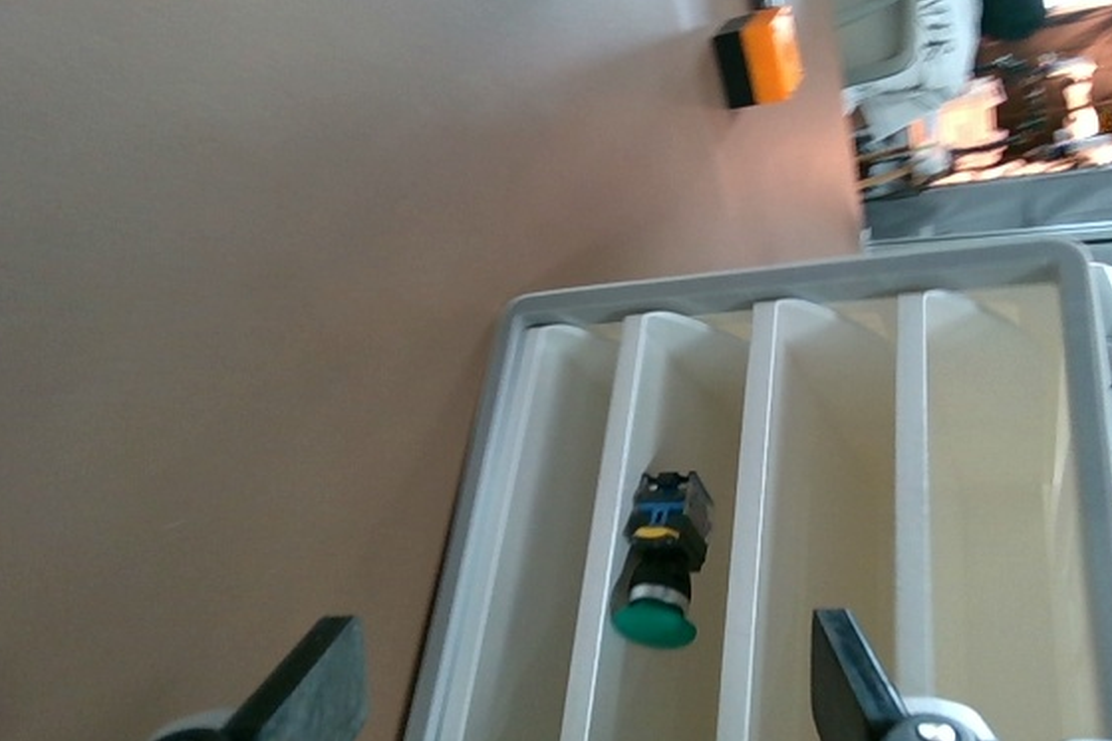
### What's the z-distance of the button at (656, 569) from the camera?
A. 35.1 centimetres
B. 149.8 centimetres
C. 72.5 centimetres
A

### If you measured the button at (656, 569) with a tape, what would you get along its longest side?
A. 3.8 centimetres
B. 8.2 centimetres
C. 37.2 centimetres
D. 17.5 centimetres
B

